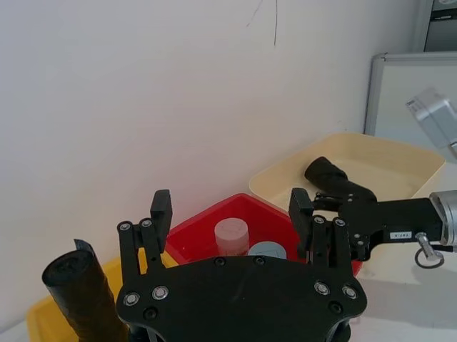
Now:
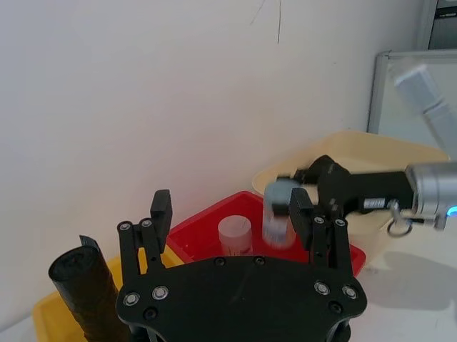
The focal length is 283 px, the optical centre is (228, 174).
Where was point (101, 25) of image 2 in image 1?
[96, 27]
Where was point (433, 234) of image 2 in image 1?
hidden
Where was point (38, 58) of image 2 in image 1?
[33, 59]
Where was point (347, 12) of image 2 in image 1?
[343, 14]
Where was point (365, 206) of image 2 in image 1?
moved
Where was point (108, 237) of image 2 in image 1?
[104, 241]
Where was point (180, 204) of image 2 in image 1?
[176, 207]
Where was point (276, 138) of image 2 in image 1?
[273, 140]
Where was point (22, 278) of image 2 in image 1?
[16, 282]
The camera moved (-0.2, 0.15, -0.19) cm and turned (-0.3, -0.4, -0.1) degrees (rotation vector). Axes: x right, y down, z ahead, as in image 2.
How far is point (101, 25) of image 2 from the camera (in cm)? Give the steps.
In image 1: (96, 27)
Lens distortion: small
With the camera's turn undone = (96, 27) rotated by (0.3, 0.4, 0.1) degrees = (98, 25)
Parallax in x = 98 − 101 = -3 px, too small to triangulate
Depth by eye ≈ 37.0 cm
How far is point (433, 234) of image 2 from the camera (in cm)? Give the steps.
In image 1: hidden, so can't triangulate
Depth by eye ≈ 46.4 cm
